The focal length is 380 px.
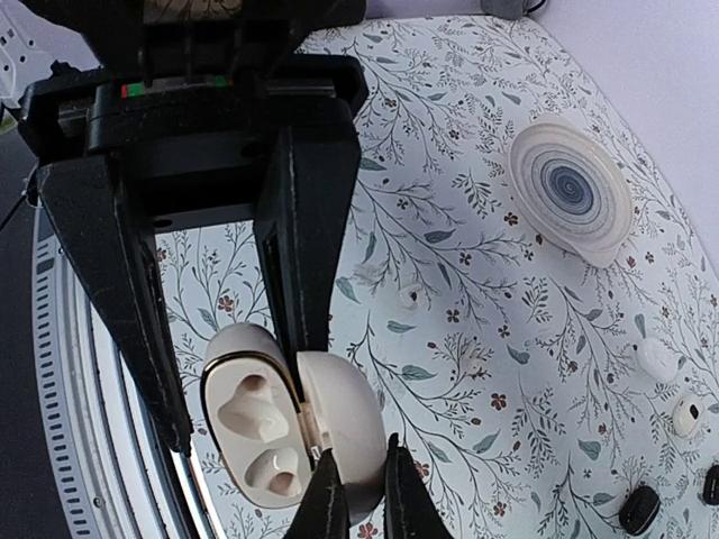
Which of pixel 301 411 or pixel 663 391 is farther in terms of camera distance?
pixel 663 391

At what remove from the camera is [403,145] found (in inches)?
16.98

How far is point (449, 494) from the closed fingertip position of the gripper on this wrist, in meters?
0.262

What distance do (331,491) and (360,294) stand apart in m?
0.291

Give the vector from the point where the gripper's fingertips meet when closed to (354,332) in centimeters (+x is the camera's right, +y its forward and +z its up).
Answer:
(-0.7, 25.2, -0.8)

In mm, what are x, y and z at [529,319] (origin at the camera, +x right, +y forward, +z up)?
(171, 361, -53)

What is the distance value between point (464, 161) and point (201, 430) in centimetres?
39.9

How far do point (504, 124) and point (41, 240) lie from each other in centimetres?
60.8

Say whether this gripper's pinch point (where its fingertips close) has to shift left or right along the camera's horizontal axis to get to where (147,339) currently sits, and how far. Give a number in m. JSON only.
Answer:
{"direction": "left", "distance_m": 0.052}

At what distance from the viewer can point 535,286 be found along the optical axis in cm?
37.5

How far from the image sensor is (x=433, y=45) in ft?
1.694

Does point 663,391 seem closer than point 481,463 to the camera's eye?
No

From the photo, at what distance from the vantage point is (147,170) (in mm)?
87

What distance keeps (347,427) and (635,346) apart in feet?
1.397

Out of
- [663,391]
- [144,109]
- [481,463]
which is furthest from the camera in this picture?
[663,391]

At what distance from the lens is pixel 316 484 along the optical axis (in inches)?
2.71

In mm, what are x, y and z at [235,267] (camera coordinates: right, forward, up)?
(-122, 360, -1)

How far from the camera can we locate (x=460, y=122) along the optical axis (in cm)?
45.3

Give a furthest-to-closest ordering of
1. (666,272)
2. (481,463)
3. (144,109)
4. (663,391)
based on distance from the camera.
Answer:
(666,272) > (663,391) > (481,463) > (144,109)

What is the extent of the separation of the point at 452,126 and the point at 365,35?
217 mm

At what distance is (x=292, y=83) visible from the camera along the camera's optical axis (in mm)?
97

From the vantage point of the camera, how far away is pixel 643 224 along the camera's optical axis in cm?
42.2

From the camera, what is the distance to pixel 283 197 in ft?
0.298

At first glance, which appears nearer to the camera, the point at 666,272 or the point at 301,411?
the point at 301,411

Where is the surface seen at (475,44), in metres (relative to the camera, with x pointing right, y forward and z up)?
(0.185, 0.529, 0.359)

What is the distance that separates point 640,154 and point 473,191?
1.090 feet

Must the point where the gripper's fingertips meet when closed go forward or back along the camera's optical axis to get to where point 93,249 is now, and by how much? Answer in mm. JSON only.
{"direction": "back", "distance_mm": 19}
